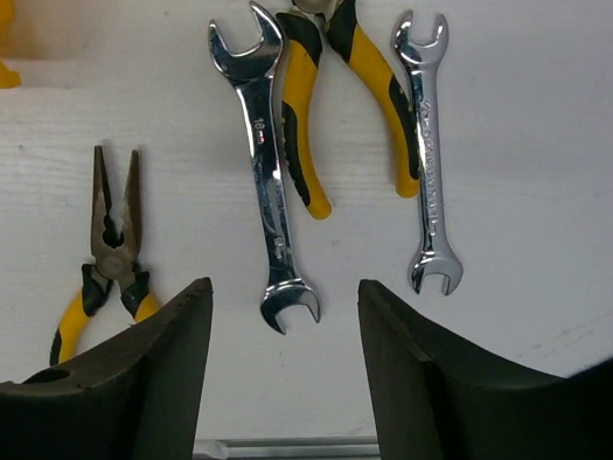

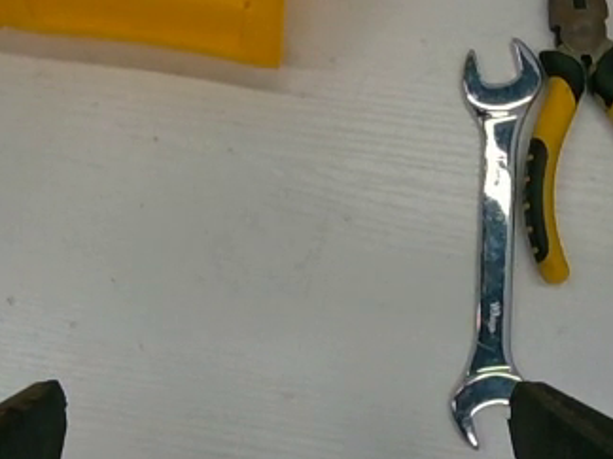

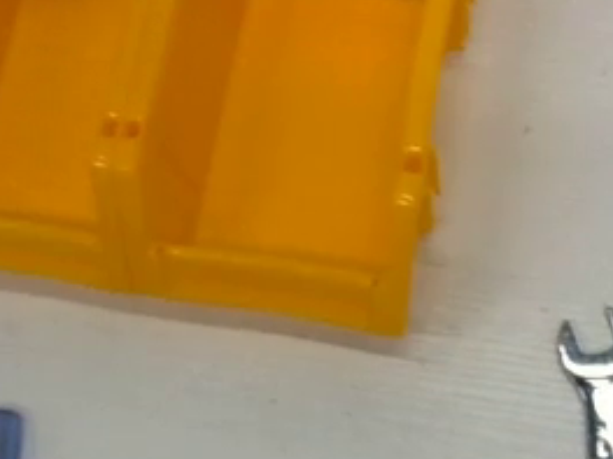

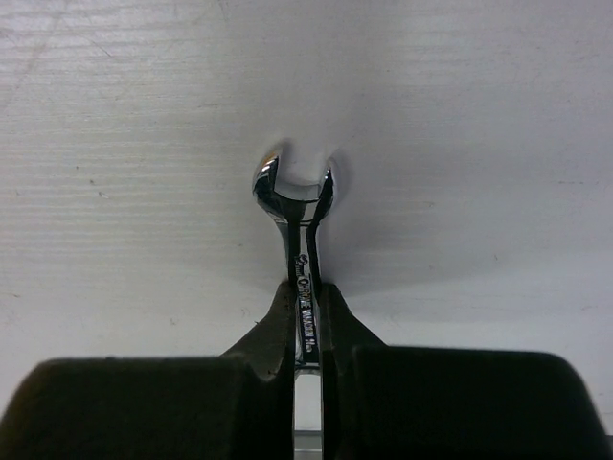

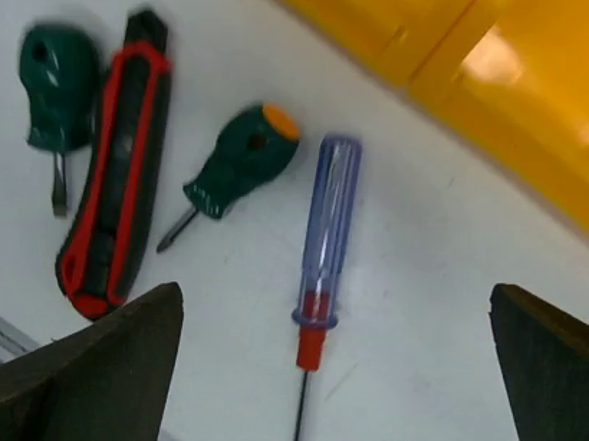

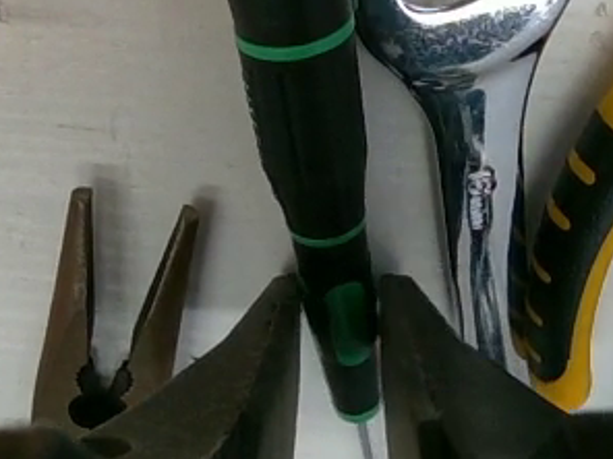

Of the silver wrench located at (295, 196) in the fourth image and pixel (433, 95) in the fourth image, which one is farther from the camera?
silver wrench located at (295, 196) in the fourth image
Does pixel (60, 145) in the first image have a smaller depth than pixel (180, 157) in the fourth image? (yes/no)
no
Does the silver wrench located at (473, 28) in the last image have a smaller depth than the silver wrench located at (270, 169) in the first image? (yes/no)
yes
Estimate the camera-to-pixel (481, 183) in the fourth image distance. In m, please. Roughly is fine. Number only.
0.11
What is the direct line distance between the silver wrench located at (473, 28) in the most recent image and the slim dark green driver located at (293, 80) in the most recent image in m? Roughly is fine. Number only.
0.03
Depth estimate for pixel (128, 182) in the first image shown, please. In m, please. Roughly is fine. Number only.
0.22
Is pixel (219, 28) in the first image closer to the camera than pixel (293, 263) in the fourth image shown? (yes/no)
no
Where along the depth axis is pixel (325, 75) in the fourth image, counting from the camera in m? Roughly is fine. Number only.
0.08
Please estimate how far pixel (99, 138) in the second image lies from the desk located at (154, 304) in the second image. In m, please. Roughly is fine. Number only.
0.08
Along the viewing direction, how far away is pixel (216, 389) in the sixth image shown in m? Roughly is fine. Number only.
0.09
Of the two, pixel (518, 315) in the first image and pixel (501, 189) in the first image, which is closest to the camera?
pixel (501, 189) in the first image
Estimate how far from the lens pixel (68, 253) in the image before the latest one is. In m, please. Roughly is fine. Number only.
0.29
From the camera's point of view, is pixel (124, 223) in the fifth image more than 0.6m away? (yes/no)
no
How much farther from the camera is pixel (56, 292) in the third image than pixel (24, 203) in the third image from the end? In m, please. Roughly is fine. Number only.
0.32
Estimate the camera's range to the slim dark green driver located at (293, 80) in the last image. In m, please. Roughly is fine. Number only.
0.11
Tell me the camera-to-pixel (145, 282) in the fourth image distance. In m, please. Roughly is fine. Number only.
0.14
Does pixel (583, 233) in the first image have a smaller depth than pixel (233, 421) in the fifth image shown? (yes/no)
yes
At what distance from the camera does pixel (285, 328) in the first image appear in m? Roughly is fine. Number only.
0.27
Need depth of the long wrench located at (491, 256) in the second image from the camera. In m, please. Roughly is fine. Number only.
0.32
